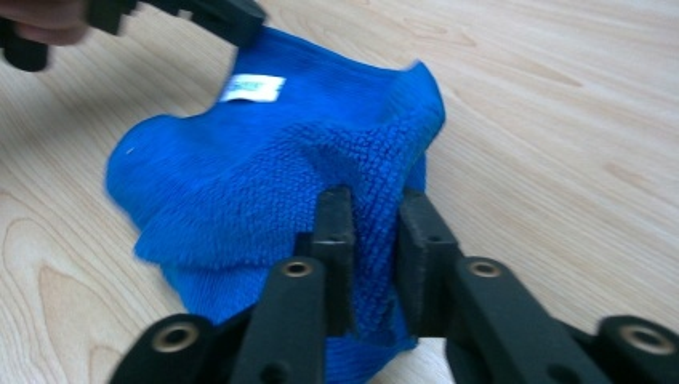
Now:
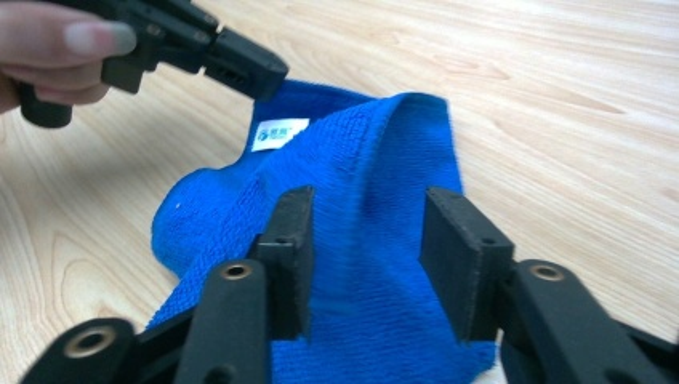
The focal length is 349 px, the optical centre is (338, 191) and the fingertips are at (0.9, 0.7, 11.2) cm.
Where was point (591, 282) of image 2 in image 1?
[521, 251]
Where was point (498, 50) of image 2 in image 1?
[469, 15]
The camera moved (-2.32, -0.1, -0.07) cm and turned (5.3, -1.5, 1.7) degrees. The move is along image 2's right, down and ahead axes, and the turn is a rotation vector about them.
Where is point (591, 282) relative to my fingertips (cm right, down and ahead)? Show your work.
In image 1: (521, 251)
Lens distortion: small
With the camera's turn undone = (521, 251) rotated by (-5.3, 1.5, -1.7) degrees = (539, 280)
Parallax in x = 539 - 591 = -52 px
Pixels from centre = 539 - 338 = 201 px
Depth = (focal length * move right - pixels from centre * move ahead) / parallax = (349 * (-2.32) - 201 * (-0.07)) / (-52) = (-809.68 - (-14.07)) / (-52) = -795.61 / (-52) = 15.3 cm
Right of the camera = (x - centre x) * depth / focal length = (591 - 338) * 15.3 / 349 = 11.1 cm
Down from the camera = (y - centre y) * depth / focal length = (282 - 191) * 15.3 / 349 = 4.0 cm
From the fingertips = (right, down, depth) - fingertips = (11.1, 4.0, 15.3) - (0.9, 0.7, 11.2) = (10.2, 3.3, 4.1) cm
Between the fingers? no
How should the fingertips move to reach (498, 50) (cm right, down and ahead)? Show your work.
In image 1: (469, 15)
Lens distortion: small
With the camera's turn undone = (469, 15) rotated by (-5.3, 1.5, -1.7) degrees = (469, 49)
Parallax in x = 469 - 498 = -29 px
Pixels from centre = 469 - 338 = 131 px
Depth = (focal length * move right - pixels from centre * move ahead) / parallax = (349 * (-2.32) - 131 * (-0.07)) / (-29) = (-809.68 - (-9.17)) / (-29) = -800.51 / (-29) = 27.6 cm
Right of the camera: about 12.8 cm
Down from the camera: about -11.3 cm
From the fingertips = (right, down, depth) - fingertips = (12.8, -11.3, 27.6) - (0.9, 0.7, 11.2) = (11.9, -12.0, 16.4) cm
Between the fingers? no
